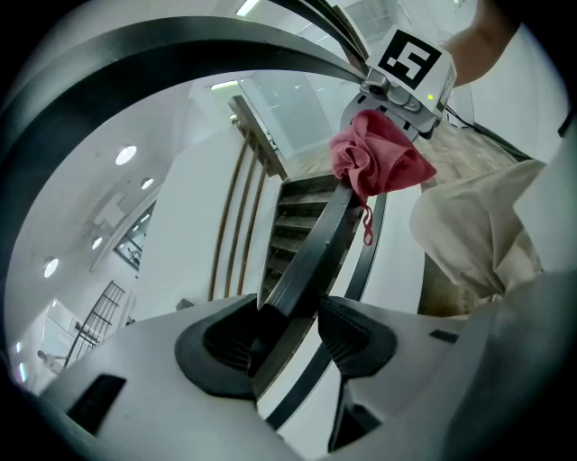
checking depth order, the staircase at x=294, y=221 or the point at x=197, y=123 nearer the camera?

It looks like the staircase at x=294, y=221 is nearer.

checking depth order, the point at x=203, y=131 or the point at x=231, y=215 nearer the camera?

It looks like the point at x=231, y=215 is nearer.

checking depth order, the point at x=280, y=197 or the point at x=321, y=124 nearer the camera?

It looks like the point at x=280, y=197 is nearer.

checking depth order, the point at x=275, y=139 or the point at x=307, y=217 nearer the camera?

It looks like the point at x=307, y=217 is nearer.

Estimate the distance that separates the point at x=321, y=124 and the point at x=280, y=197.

approx 2.32 meters

